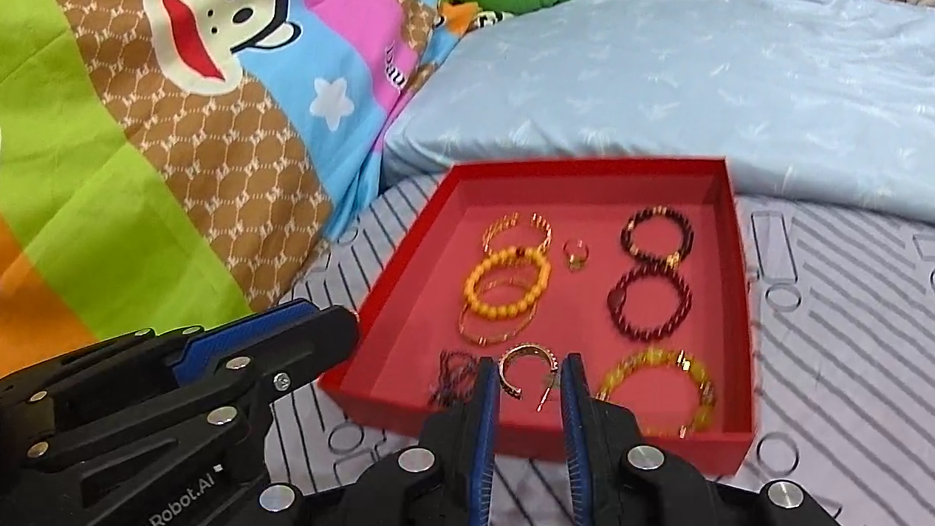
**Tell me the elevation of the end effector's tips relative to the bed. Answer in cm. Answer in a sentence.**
The tips are 12.8 cm up.

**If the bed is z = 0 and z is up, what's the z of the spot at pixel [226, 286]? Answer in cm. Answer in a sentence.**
Its height is 4.7 cm.

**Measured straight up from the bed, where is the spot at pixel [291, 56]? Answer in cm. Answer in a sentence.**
It's 17.9 cm up.

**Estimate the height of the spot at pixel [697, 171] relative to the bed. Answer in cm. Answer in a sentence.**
It's 3.4 cm up.

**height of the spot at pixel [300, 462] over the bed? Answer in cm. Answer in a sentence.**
Its height is 0.0 cm.

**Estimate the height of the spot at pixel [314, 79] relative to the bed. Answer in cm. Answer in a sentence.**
It's 14.4 cm up.

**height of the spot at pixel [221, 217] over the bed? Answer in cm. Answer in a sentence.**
It's 8.8 cm up.

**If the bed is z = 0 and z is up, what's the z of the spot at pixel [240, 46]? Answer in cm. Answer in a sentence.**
Its height is 21.6 cm.

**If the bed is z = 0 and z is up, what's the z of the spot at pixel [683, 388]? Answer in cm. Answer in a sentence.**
Its height is 0.0 cm.

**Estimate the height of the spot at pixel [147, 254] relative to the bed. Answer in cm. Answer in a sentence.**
It's 11.1 cm up.

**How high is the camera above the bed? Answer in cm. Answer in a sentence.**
It's 24.1 cm up.

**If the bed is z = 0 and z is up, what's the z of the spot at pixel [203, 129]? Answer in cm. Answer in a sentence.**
It's 16.6 cm up.

